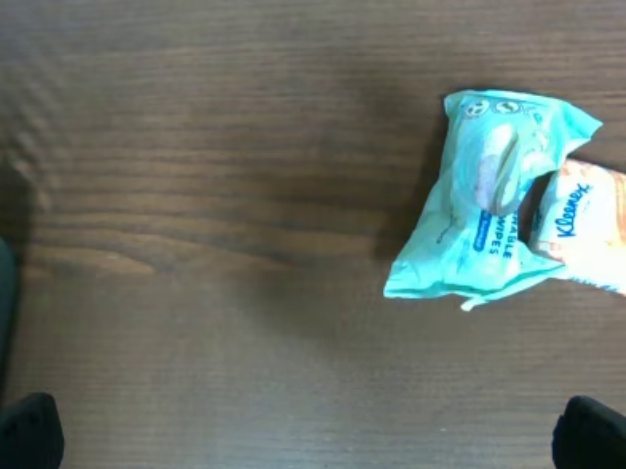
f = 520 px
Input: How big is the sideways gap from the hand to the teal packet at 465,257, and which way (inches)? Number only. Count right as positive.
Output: 2.8
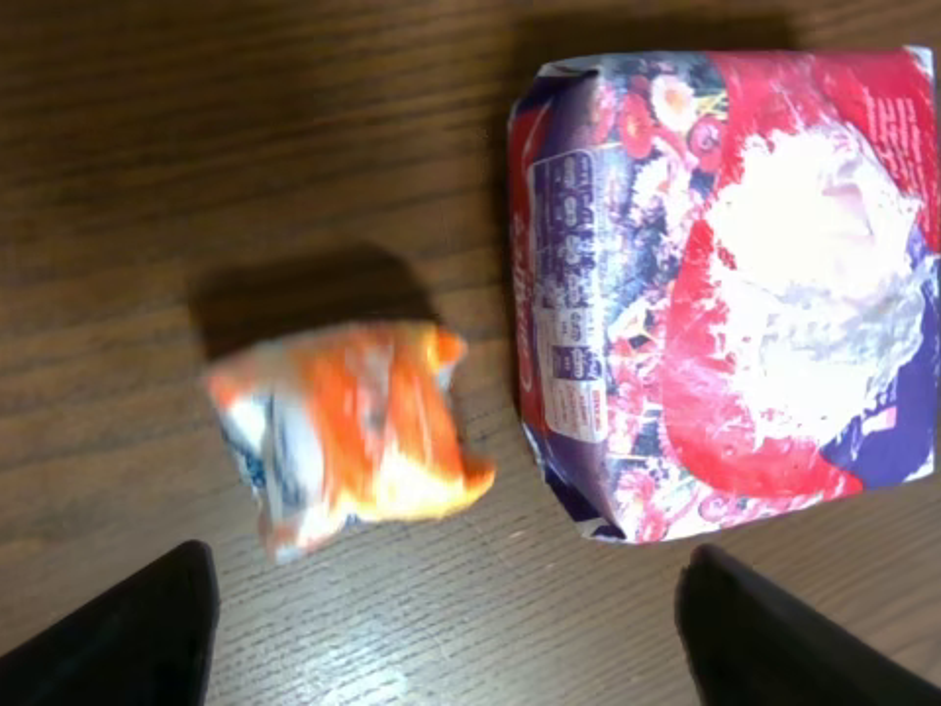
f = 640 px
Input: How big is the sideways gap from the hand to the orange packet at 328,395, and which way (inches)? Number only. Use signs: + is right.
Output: -1.1
